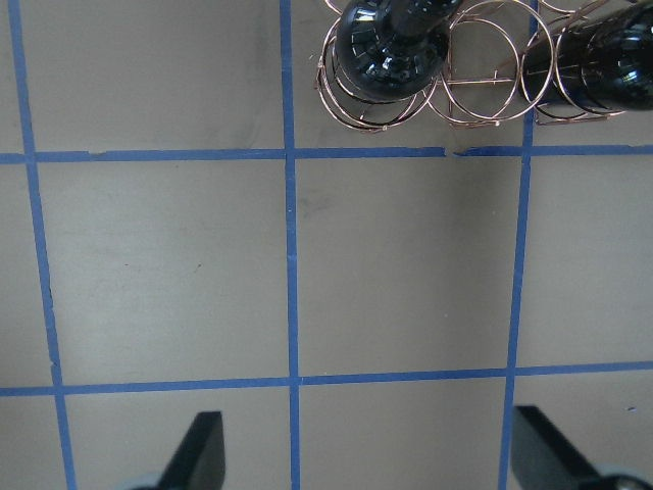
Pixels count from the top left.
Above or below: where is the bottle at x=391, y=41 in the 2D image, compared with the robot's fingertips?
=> Above
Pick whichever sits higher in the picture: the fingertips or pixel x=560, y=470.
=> The fingertips
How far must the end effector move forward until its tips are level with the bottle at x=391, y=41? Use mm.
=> 119 mm
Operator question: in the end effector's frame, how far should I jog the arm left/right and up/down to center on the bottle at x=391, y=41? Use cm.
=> Right by 2.3 cm / up by 16.2 cm
